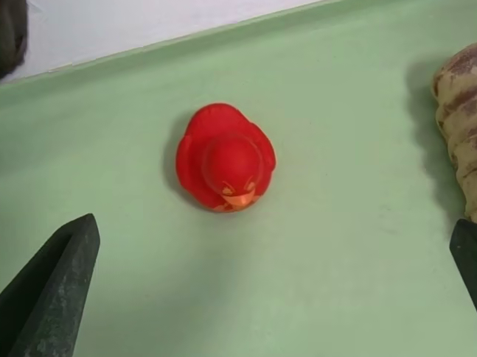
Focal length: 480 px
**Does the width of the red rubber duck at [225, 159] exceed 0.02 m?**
Yes

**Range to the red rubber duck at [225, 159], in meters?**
Around 0.199 m

